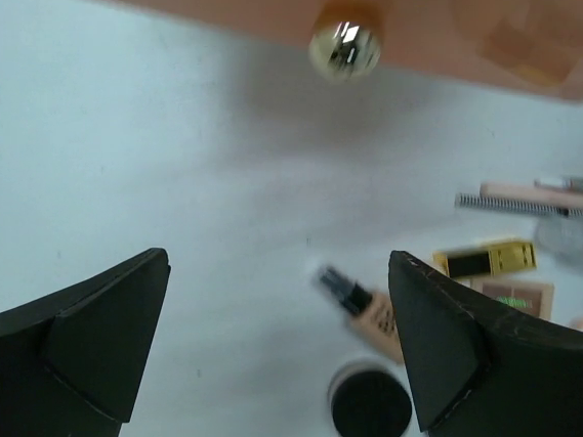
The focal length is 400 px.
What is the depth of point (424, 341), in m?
0.108
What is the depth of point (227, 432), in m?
0.324
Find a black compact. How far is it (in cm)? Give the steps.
Position in the image: (370, 407)
Edges: (339, 434), (395, 378)
Span in the image = √((395 - 339)² + (434 - 378)²) = 79 px
Real span ≈ 6.1 cm
Depth = focal length · real span / span in the image = 400 · 6.1 / 79 = 30.9 cm
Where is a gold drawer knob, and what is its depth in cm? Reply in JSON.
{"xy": [345, 49], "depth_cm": 11.9}
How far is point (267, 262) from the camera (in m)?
0.324
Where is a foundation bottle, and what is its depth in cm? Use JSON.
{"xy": [365, 312], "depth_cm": 29.9}
